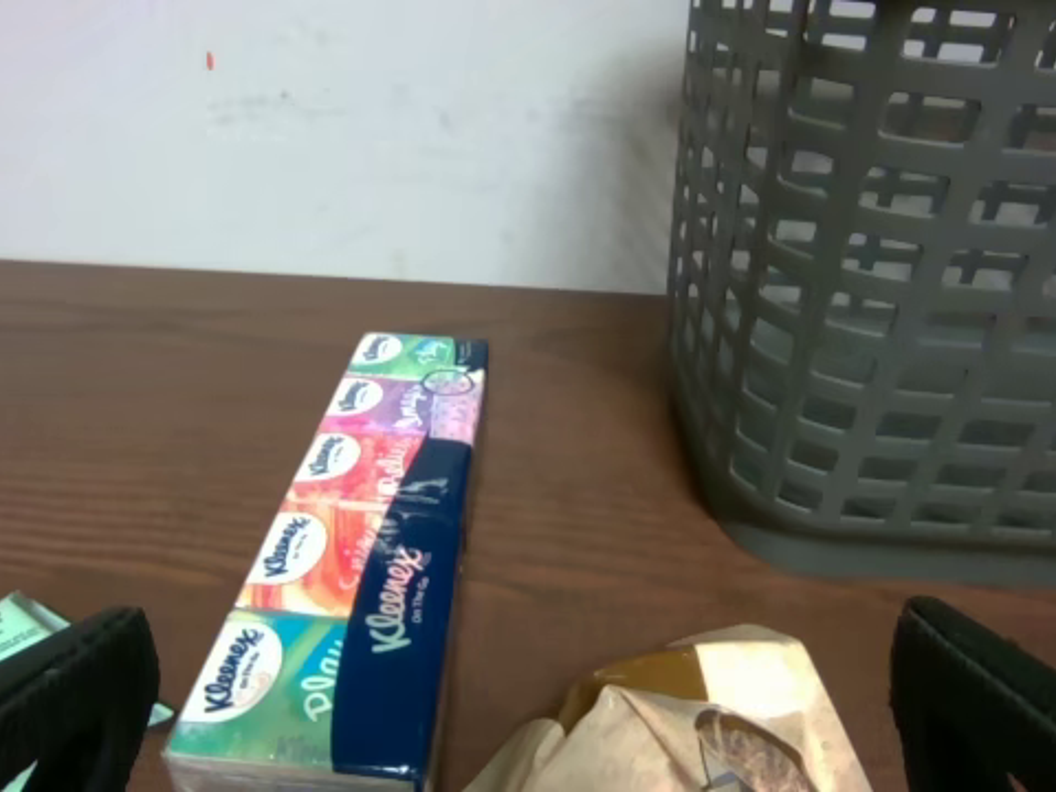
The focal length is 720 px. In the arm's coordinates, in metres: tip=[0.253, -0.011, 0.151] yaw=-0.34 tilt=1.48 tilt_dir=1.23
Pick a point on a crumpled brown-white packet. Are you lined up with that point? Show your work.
Crumpled brown-white packet: at (720, 716)
Where the gripper would land, going straight down: below the image
Error right in the image ≈ 0.077 m
Error up in the image ≈ 0.073 m
Image right, in the arm's axes = (cos(yaw), sin(yaw)) = (cos(-0.34), sin(-0.34)) = (0.943, -0.333)
Image up, in the arm's axes = (-sin(yaw), cos(yaw)) = (0.333, 0.943)
Move = error right × image right + error up × image up = 0.077 × (0.943, -0.333) + 0.073 × (0.333, 0.943) = (0.097, 0.043) m
Target = tip + move = (0.253, -0.011) + (0.097, 0.043) = (0.350, 0.032) m
Distance to move = √(0.097² + 0.043²) = 0.106 m
Lined up (within 0.02 m)? 0.106 ≥ 0.02, so no
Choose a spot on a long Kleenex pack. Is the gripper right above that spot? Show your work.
Long Kleenex pack: at (361, 577)
Where the gripper would land, going straight down: below the image
Error right in the image ≈ -0.041 m
Error up in the image ≈ 0.118 m
Image right, in the arm's axes = (cos(yaw), sin(yaw)) = (cos(-0.34), sin(-0.34)) = (0.943, -0.333)
Image up, in the arm's axes = (-sin(yaw), cos(yaw)) = (0.333, 0.943)
Move = error right × image right + error up × image up = -0.041 × (0.943, -0.333) + 0.118 × (0.333, 0.943) = (0.001, 0.125) m
Target = tip + move = (0.253, -0.011) + (0.001, 0.125) = (0.254, 0.114) m
Distance to move = √(0.001² + 0.125²) = 0.125 m
Lined up (within 0.02 m)? 0.125 ≥ 0.02, so no
